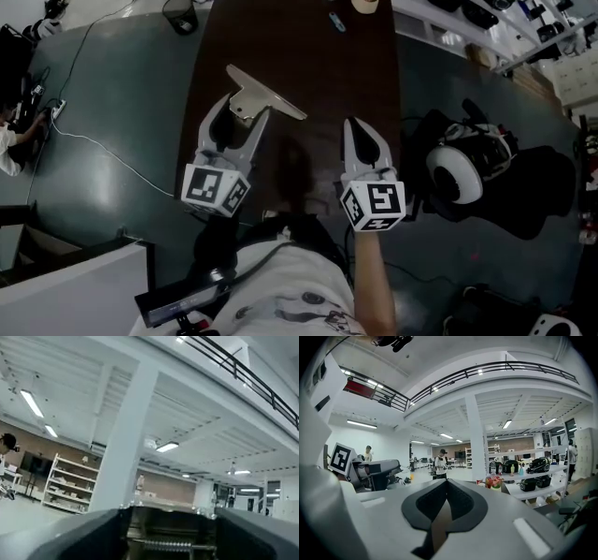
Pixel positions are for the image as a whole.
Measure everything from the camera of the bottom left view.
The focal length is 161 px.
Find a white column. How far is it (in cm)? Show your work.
Pixel: (126, 435)
Edges: (110, 432), (143, 441)
Apparent span = sqrt((143 - 110)^2 + (441 - 432)^2) = 34 px
True span: about 26.5 cm
Distance = focal length * true span / apparent span = 161 * 26.5 / 34 = 125.5 cm
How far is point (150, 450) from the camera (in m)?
1.374
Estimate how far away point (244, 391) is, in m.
1.941
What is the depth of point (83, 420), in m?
3.770
